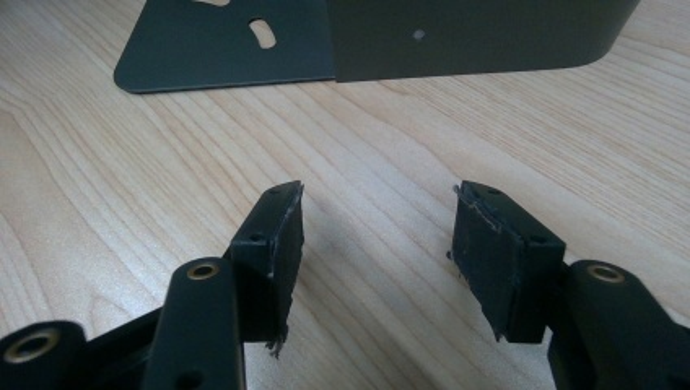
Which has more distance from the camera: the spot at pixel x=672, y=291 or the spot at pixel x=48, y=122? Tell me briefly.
The more distant is the spot at pixel x=48, y=122.

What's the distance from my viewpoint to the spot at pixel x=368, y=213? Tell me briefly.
It's roughly 11.8 centimetres from the lens.

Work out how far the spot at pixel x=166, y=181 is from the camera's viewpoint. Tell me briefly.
About 13.1 centimetres.

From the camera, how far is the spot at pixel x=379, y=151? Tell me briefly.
Roughly 12.9 centimetres from the viewpoint.

